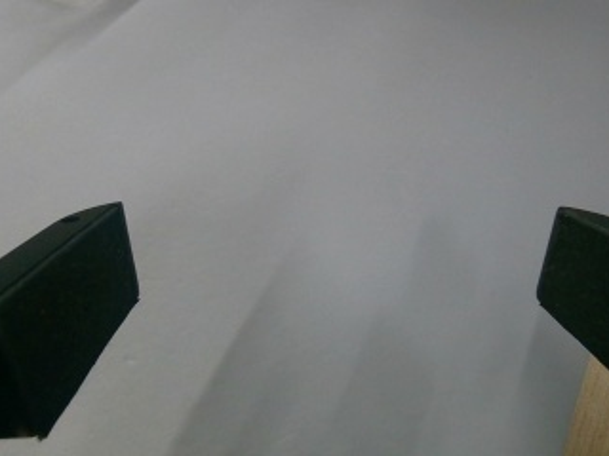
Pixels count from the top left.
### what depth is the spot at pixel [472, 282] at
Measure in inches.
About 5 inches

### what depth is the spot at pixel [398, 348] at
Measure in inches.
About 5 inches

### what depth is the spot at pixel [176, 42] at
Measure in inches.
About 8 inches

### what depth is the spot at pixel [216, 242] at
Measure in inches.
About 6 inches

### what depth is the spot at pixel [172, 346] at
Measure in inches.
About 5 inches

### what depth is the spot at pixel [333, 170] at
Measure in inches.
About 6 inches

